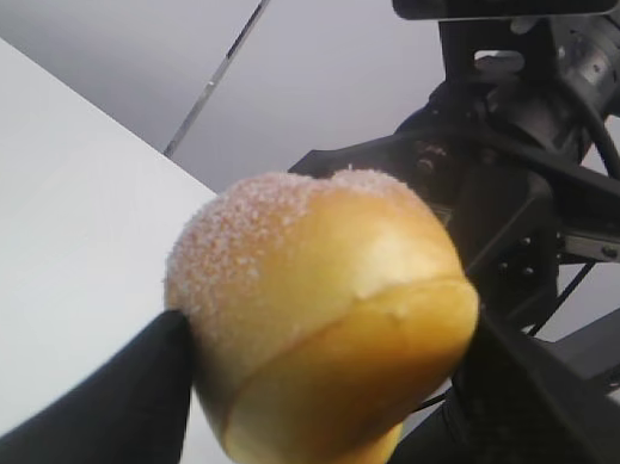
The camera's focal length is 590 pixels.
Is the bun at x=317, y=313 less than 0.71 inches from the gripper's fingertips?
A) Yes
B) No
B
